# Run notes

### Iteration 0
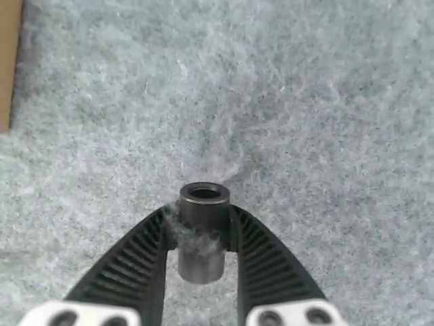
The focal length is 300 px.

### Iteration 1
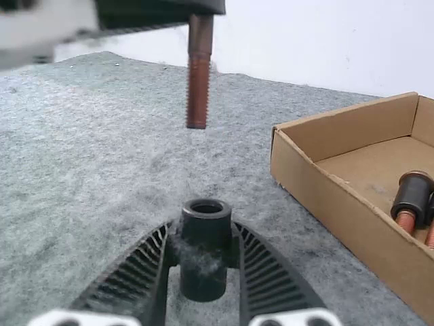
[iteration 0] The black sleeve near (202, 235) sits 11 cm from the camera.
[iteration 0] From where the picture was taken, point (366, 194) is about 16 cm away.
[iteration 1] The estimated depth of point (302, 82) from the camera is 42 cm.
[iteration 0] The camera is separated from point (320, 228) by 16 cm.
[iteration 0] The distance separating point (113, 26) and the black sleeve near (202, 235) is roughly 11 cm.
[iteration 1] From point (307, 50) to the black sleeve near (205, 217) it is 36 cm.
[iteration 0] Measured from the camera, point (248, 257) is 10 cm away.
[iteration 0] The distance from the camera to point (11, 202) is 16 cm.
